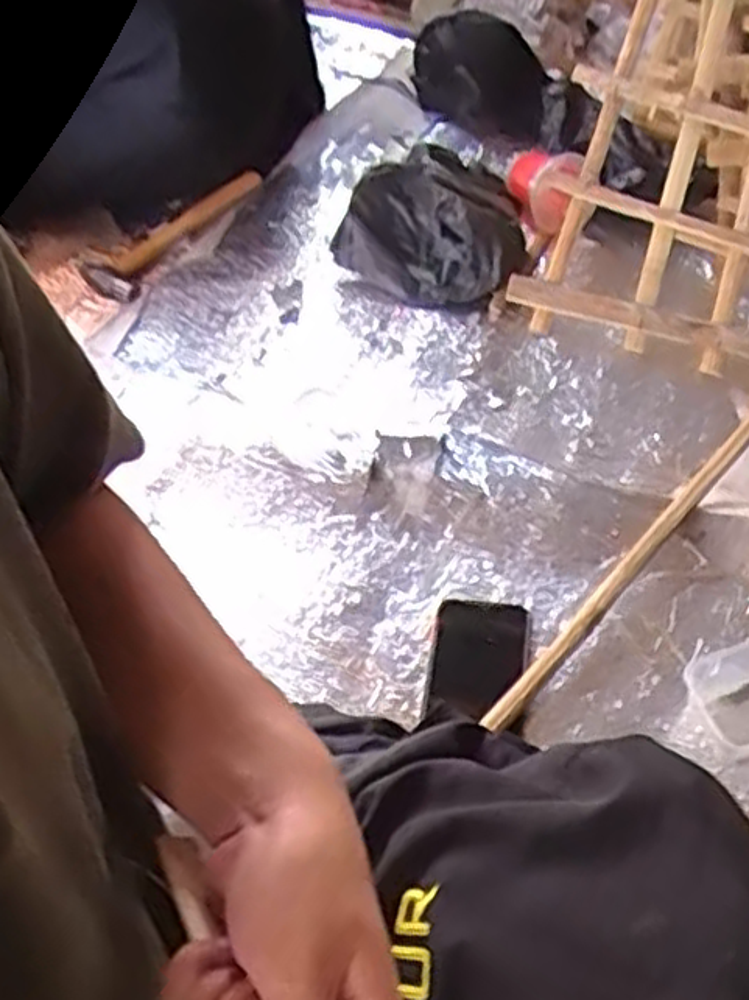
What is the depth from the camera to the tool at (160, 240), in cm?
115.1
